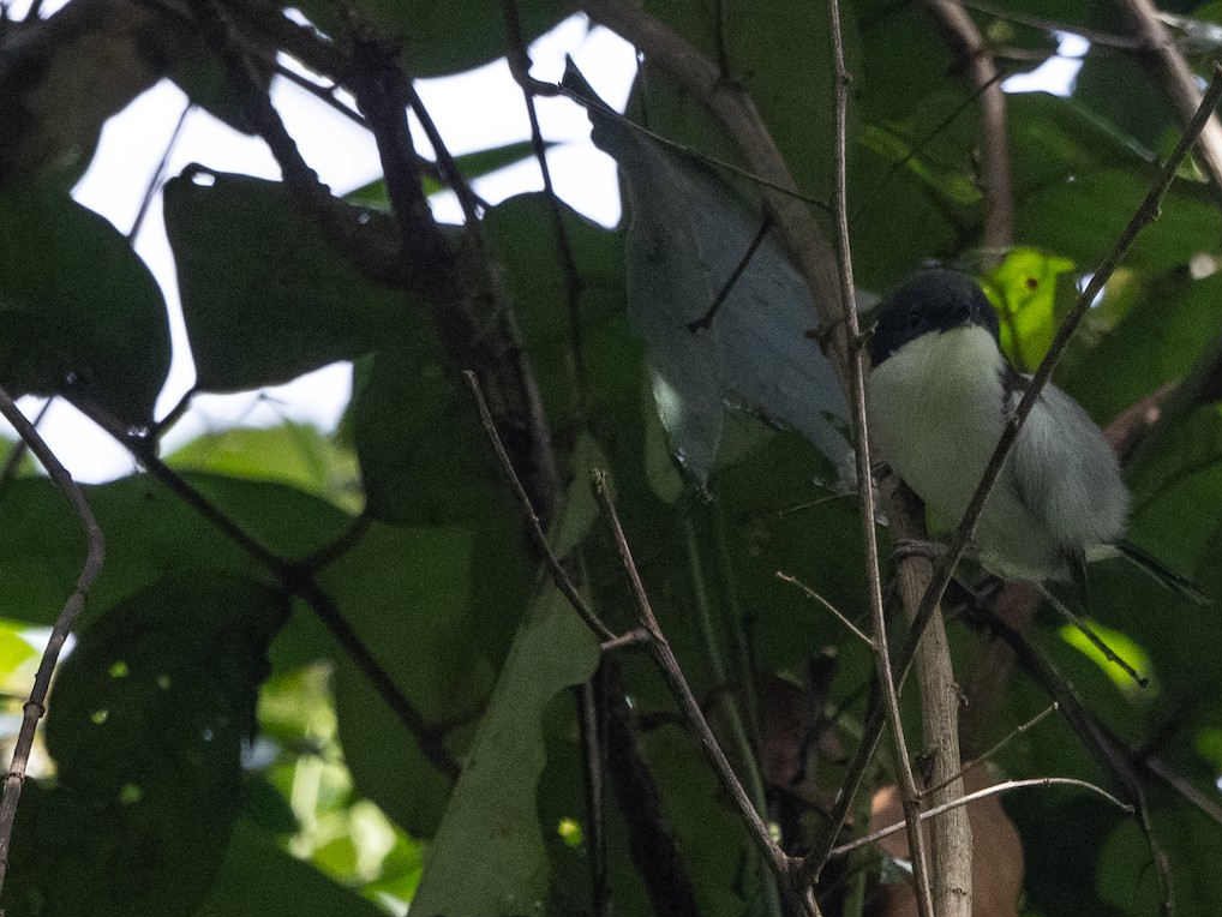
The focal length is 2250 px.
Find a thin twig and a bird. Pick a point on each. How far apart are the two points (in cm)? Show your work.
Thin twig: pixel (291, 585), depth ≈ 54.2 cm
Bird: pixel (965, 425), depth ≈ 52.0 cm
Gap in the image plane ≈ 16.4 cm
Depth gap = 54.2 - 52.0 = 2.2 cm
Straight-line distance = √(gap in the image plane² + depth gap²) = √(16.4² + 2.2²) = 16.5 cm
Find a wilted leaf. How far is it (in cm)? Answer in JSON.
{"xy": [743, 319], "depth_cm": 47.8}
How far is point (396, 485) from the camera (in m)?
0.529
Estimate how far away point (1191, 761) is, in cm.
55.8
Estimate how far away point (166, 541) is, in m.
0.544
